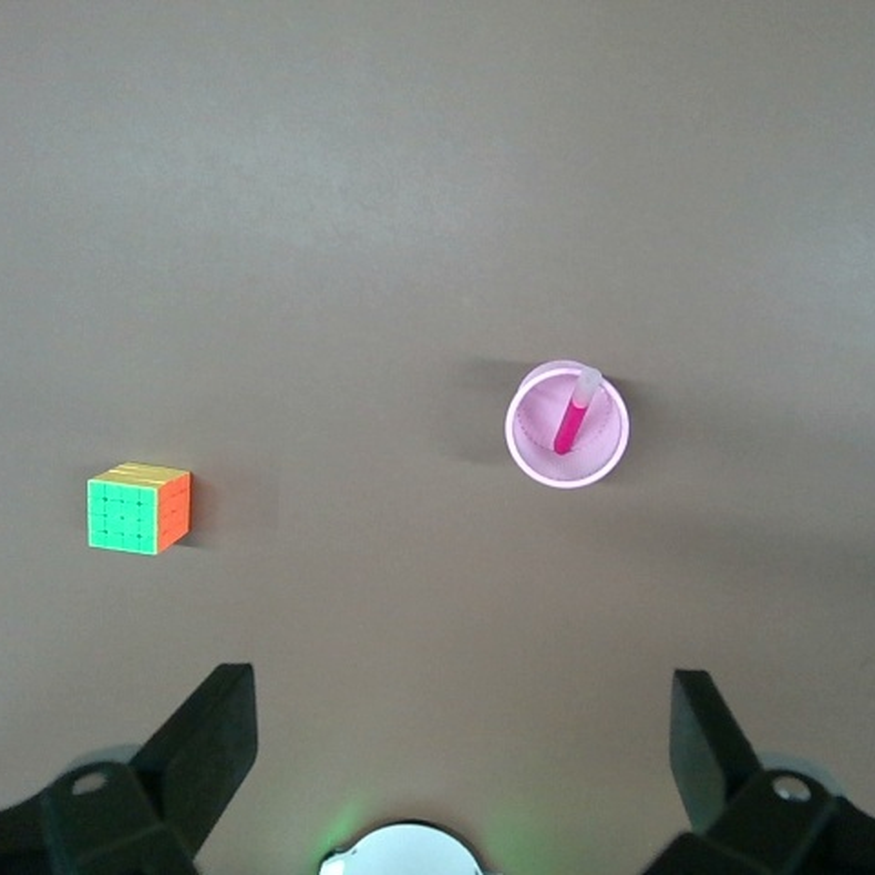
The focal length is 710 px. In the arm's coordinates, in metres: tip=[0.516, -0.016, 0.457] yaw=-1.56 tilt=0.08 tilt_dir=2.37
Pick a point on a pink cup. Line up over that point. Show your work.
Pink cup: at (536, 436)
Going straight down, the gripper lands at: (526, 447)
Gap right in the picture ≈ 0.008 m
Gap up in the picture ≈ 0.006 m
Picture right, in the arm's axes = (cos(yaw), sin(yaw)) = (cos(-1.56), sin(-1.56)) = (0.011, -1.000)
Picture up, in the arm's axes = (-sin(yaw), cos(yaw)) = (1.000, 0.011)
Move = gap right × picture right + gap up × picture up = 0.008 × (0.011, -1.000) + 0.006 × (1.000, 0.011) = (0.006, -0.008) m
Goal = tip + move = (0.516, -0.016) + (0.006, -0.008) = (0.522, -0.024) m
Length of the move = √(0.006² + (-0.008)²) = 0.010 m
Lined up before moving (within 0.02 m)? 0.010 < 0.02, so yes
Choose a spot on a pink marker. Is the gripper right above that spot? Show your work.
Pink marker: at (586, 387)
Going straight down, the gripper lands at: (526, 447)
Gap right in the picture ≈ 0.046 m
Gap up in the picture ≈ 0.052 m
Picture right, in the arm's axes = (cos(yaw), sin(yaw)) = (cos(-1.56), sin(-1.56)) = (0.011, -1.000)
Picture up, in the arm's axes = (-sin(yaw), cos(yaw)) = (1.000, 0.011)
Move = gap right × picture right + gap up × picture up = 0.046 × (0.011, -1.000) + 0.052 × (1.000, 0.011) = (0.053, -0.045) m
Goal = tip + move = (0.516, -0.016) + (0.053, -0.045) = (0.569, -0.061) m
Length of the move = √(0.053² + (-0.045)²) = 0.070 m
Lined up (within 0.02 m)? 0.070 ≥ 0.02, so no
